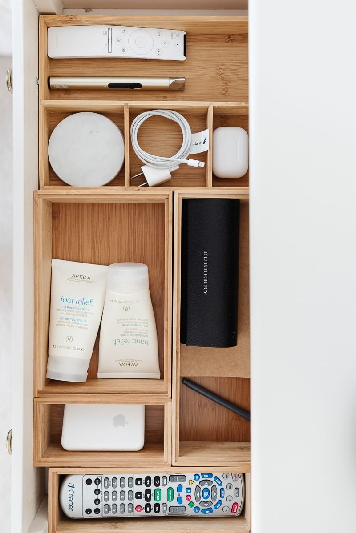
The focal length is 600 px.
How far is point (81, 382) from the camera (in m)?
0.730
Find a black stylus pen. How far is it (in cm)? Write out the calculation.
Pixel: (216, 398)
Endpoints: (182, 379), (250, 417)
Size in the image = sqrt((250 - 182)^2 + (417 - 379)^2) = 78 px
Actual size ≈ 9.8 cm
Depth = focal length * actual size / size in the image = 600 * 9.8 / 78 = 75.4 cm
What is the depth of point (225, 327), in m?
0.698
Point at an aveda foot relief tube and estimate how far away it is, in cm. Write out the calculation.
Pixel: (74, 317)
Endpoints: (66, 380), (80, 263)
Size in the image = sqrt((80 - 66)^2 + (380 - 263)^2) = 118 px
Actual size ≈ 14.6 cm
Depth = focal length * actual size / size in the image = 600 * 14.6 / 118 = 74.2 cm
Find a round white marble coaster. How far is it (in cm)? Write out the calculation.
Pixel: (86, 149)
Endpoints: (48, 146), (123, 153)
Size in the image = sqrt((123 - 48)^2 + (153 - 146)^2) = 75 px
Actual size ≈ 9.4 cm
Depth = focal length * actual size / size in the image = 600 * 9.4 / 75 = 75.2 cm
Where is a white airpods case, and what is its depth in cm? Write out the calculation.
Pixel: (230, 152)
Endpoints: (229, 177), (230, 126)
Size in the image = sqrt((230 - 229)^2 + (177 - 126)^2) = 51 px
Actual size ≈ 6.1 cm
Depth = focal length * actual size / size in the image = 600 * 6.1 / 51 = 71.8 cm
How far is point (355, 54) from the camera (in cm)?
48.8
